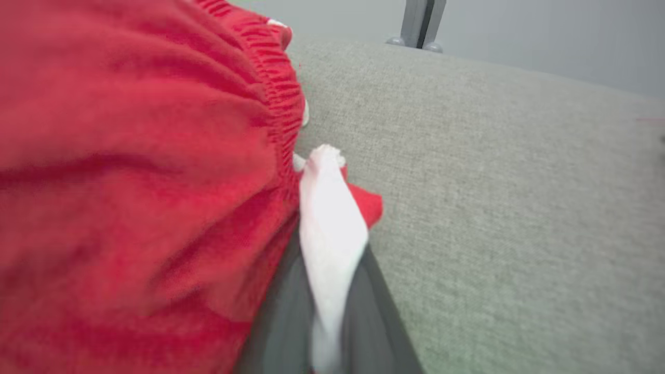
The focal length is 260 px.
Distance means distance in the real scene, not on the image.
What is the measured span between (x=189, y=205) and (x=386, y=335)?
2.18 inches

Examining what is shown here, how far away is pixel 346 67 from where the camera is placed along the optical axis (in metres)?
0.19

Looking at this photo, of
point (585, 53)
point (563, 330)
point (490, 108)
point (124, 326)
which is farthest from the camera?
point (585, 53)

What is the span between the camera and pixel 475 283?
9.1 centimetres

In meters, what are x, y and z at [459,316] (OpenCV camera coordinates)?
(0.044, 0.045, 0.085)

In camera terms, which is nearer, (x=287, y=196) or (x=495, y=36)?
(x=287, y=196)

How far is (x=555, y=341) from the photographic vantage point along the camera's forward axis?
0.262 feet

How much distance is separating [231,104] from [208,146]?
1.6 cm

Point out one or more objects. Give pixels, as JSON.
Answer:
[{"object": "garment", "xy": [332, 228]}]

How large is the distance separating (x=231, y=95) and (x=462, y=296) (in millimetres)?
102

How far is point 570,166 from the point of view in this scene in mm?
127

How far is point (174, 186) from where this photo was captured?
62 millimetres

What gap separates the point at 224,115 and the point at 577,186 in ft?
0.52

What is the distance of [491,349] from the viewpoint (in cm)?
7.9

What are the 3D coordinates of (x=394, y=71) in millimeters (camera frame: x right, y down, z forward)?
(47, -84, 187)

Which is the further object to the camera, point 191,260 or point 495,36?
point 495,36

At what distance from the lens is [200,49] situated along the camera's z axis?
0.237 feet

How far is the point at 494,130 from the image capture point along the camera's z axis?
5.65 inches
